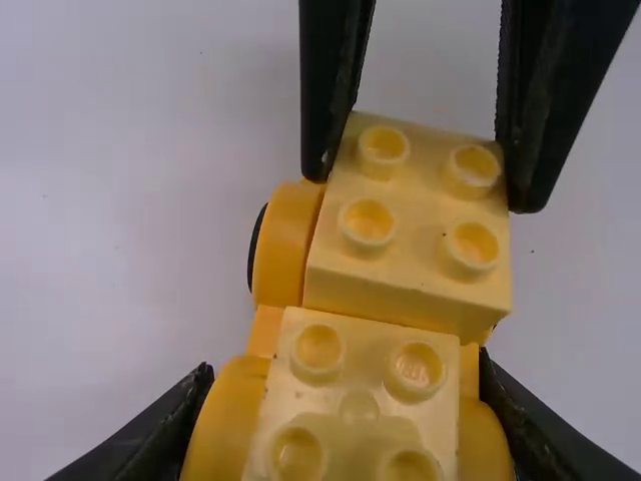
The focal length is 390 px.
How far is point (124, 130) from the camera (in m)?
0.148
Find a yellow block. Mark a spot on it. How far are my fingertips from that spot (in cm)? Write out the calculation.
Where the fingertips would meet: at (331, 386), depth ≈ 9.5 cm
Yellow block: at (411, 248), depth ≈ 6.3 cm
Forward = object depth - fingertip depth = 6.3 - 9.5 = -3.2 cm
Right of the fingertips ≈ 1.3 cm
Down from the fingertips ≈ -3.4 cm
Distance = √(forward² + right² + down²) = √((-3.2)² + 1.3² + (-3.4)²) = 4.8 cm
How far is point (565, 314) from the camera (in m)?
0.113
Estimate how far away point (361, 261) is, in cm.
6.2
